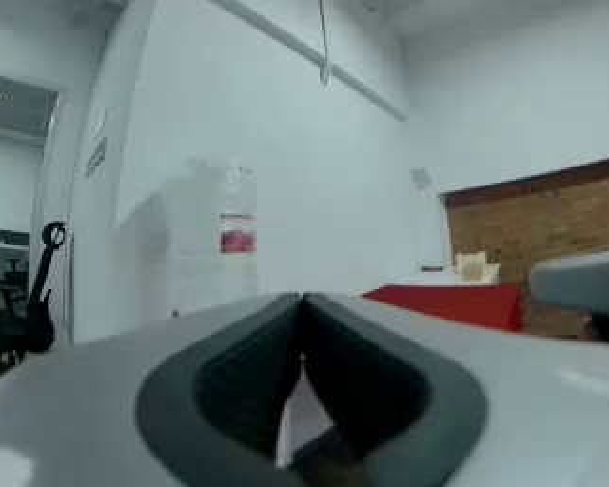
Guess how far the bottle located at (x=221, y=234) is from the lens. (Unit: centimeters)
Approx. 70.9 centimeters.
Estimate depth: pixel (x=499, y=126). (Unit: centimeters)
Approx. 198.2 centimeters.
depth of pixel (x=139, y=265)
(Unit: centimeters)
Approx. 80.3 centimeters.
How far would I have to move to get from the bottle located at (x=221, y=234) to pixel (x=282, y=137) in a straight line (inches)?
Approx. 27.6 inches.
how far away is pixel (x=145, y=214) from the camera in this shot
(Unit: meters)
Approx. 0.807 meters.
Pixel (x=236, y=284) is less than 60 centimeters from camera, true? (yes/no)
No.
